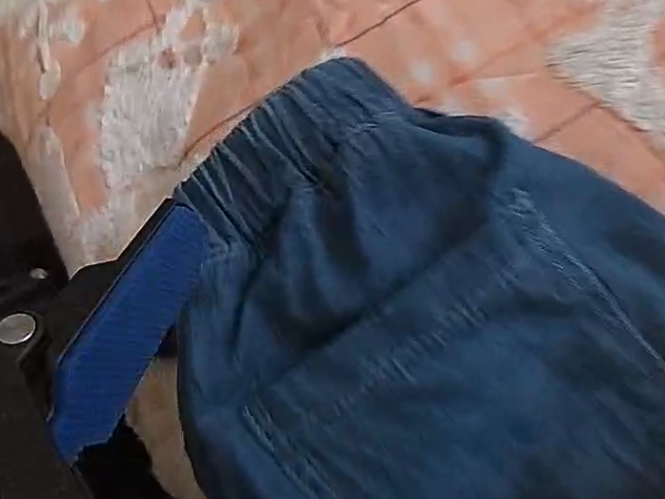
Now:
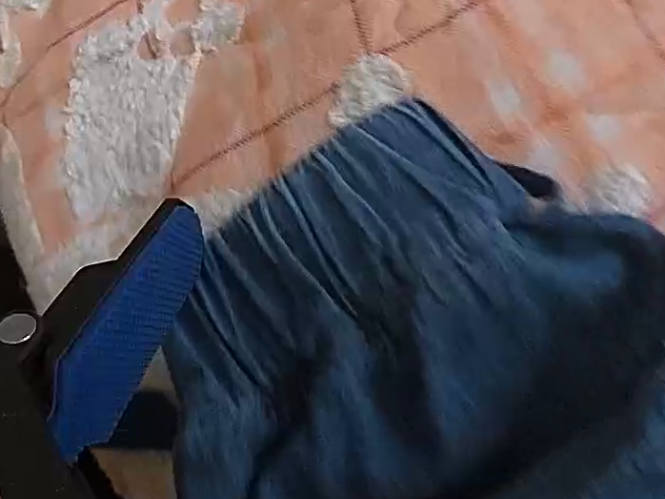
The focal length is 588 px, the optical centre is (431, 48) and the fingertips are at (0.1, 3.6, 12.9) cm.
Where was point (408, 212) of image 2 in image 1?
[340, 108]
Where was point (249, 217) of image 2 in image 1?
[242, 126]
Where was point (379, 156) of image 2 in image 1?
[324, 81]
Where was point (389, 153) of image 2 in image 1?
[330, 79]
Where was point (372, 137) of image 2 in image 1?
[321, 72]
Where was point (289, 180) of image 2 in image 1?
[268, 101]
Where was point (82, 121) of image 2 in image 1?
[114, 115]
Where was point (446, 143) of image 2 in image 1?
[370, 78]
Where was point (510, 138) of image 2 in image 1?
[427, 98]
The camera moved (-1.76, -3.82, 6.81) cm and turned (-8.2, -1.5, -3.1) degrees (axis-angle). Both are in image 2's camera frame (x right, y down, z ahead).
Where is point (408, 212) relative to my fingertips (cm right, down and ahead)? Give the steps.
Same point in image 1: (340, 108)
Lens distortion: small
Corrected for the turn = (340, 108) rotated by (8.2, 1.5, 3.1) degrees = (355, 19)
Disparity in y = 19 − 212 = -193 px
Pixels from centre = 19 − 48 = -29 px
Depth = (focal length × move down − pixels from centre × move ahead) / disparity = (588 × (-3.82) − (-29) × 6.81) / (-193) = (-2246.16 − (-197.49)) / (-193) = -2048.67 / (-193) = 10.6 cm
Right of the camera = (x − centre x) × depth / focal length = (408 − 431) × 10.6 / 588 = -0.4 cm
Down from the camera = (y − centre y) × depth / focal length = (212 − 48) × 10.6 / 588 = 3.0 cm
From the fingertips = (right, down, depth) − fingertips = (-0.4, 3.0, 10.6) − (0.1, 3.6, 12.9) = (-0.5, -0.6, -2.3) cm
Between the fingers? maybe
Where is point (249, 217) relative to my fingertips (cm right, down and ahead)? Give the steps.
Same point in image 1: (242, 126)
Lens distortion: large, but it mostly cancels out here
Corrected for the turn = (242, 126) rotated by (8.2, 1.5, 3.1) degrees = (259, 31)
Disparity in y = 31 − 217 = -186 px
Pixels from centre = 31 − 48 = -17 px
Depth = (focal length × move down − pixels from centre × move ahead) / disparity = (588 × (-3.82) − (-17) × 6.81) / (-186) = (-2246.16 − (-115.77)) / (-186) = -2130.39 / (-186) = 11.5 cm
Right of the camera ≈ -3.8 cm
Down from the camera ≈ 3.5 cm
From the fingertips = (right, down, depth) − fingertips = (-3.8, 3.5, 11.5) − (0.1, 3.6, 12.9) = (-3.9, -0.1, -1.4) cm
Between the fingers? maybe
